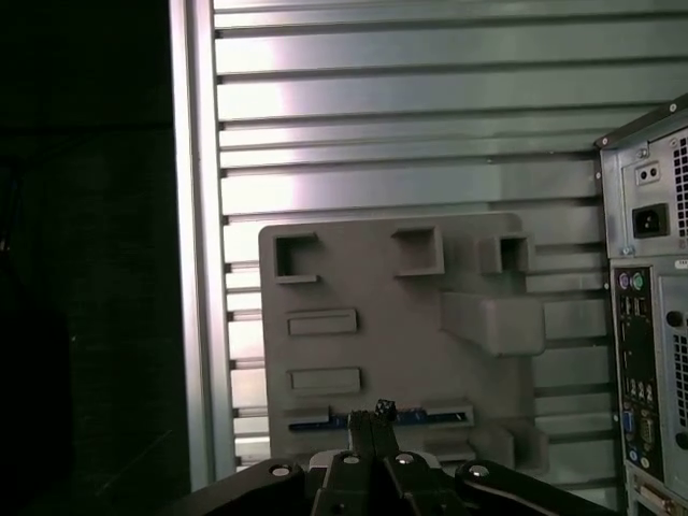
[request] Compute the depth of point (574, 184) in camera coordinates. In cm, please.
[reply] 36.1 centimetres
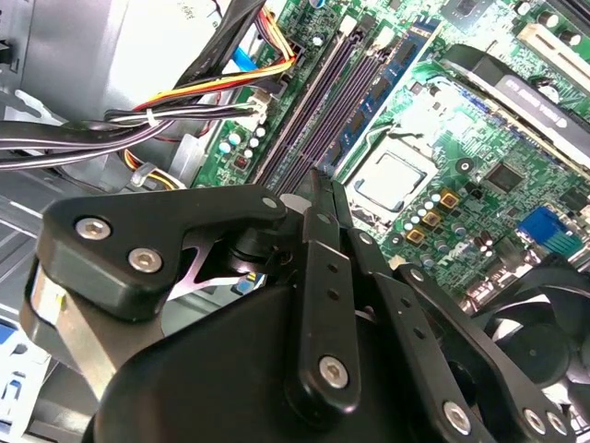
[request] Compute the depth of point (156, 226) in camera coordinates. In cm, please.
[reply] 8.3 centimetres
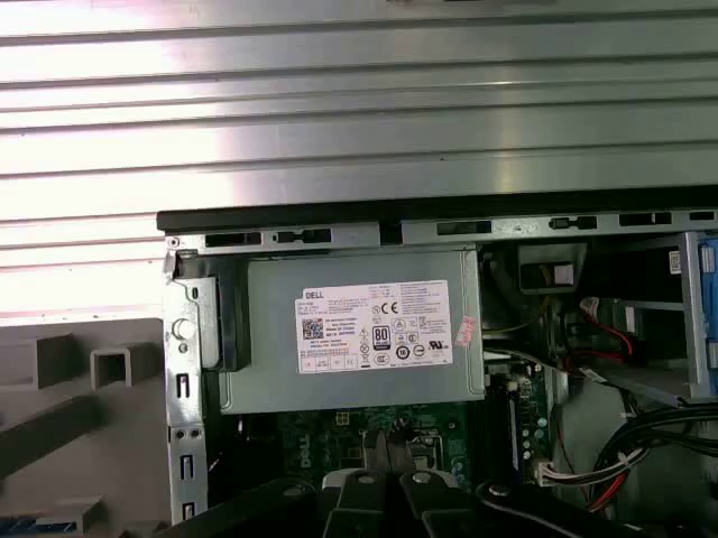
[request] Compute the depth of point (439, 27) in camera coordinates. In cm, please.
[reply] 38.9 centimetres
